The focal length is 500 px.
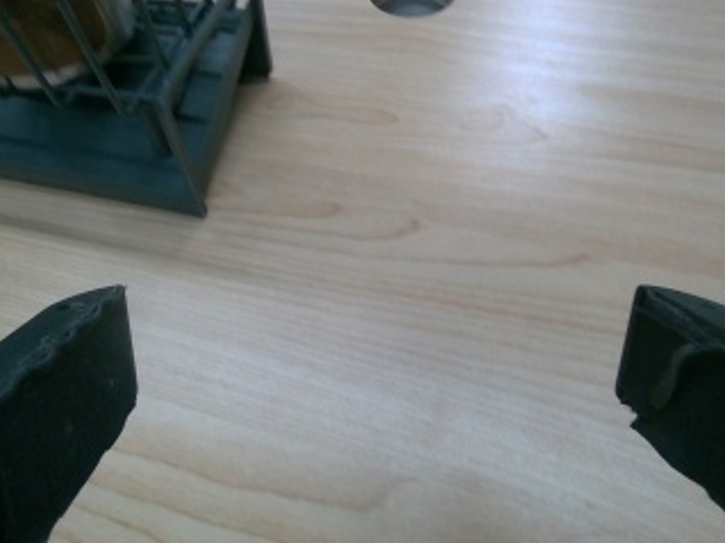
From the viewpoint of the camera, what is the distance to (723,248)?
0.196 meters

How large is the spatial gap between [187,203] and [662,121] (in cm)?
21.4

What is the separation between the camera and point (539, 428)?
162 millimetres

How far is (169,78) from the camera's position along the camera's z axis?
177 mm

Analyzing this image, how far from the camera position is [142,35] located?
0.673ft

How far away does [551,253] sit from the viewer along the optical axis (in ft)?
0.643

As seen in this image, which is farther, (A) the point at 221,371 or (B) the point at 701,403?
(A) the point at 221,371

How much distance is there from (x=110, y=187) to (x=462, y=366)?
0.160 m

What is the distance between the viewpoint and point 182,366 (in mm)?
173

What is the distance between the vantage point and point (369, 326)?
7.12 inches

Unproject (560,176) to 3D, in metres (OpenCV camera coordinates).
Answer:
(0.084, -0.041, 0.216)

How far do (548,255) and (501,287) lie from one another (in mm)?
25

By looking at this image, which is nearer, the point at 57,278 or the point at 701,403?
the point at 701,403

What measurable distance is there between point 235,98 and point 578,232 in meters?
0.171

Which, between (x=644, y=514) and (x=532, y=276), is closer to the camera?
(x=644, y=514)

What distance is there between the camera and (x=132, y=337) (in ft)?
0.585

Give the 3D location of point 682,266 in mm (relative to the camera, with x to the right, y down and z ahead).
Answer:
(120, -2, 192)
